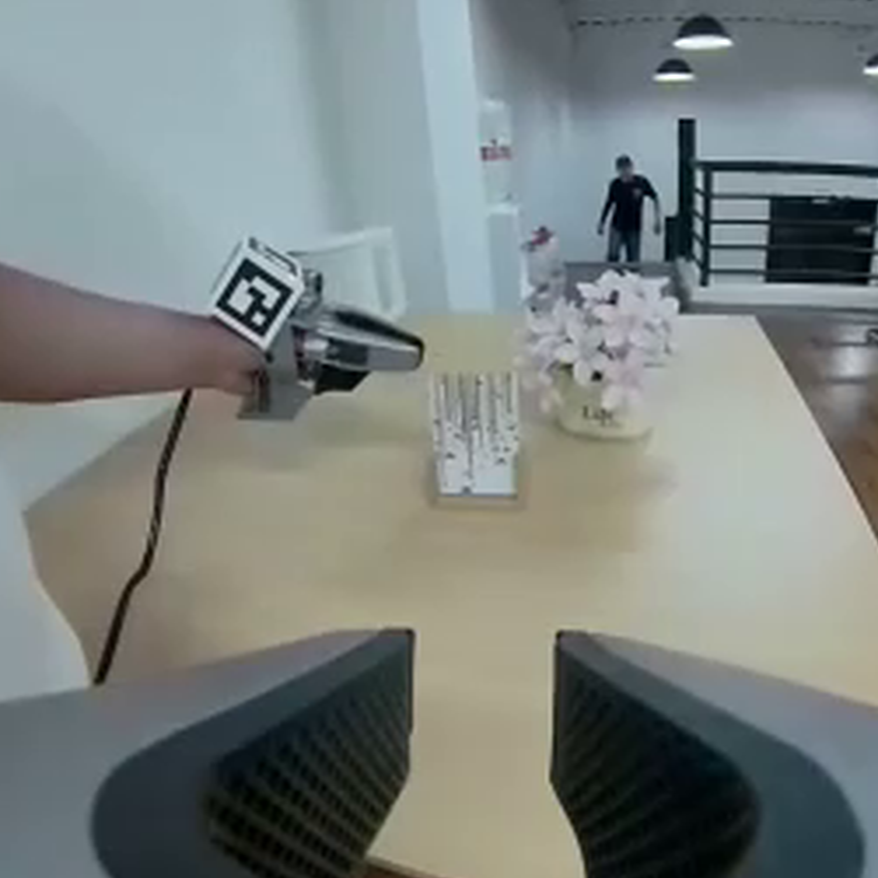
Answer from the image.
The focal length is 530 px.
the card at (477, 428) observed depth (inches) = 20.3
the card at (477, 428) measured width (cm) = 8.7
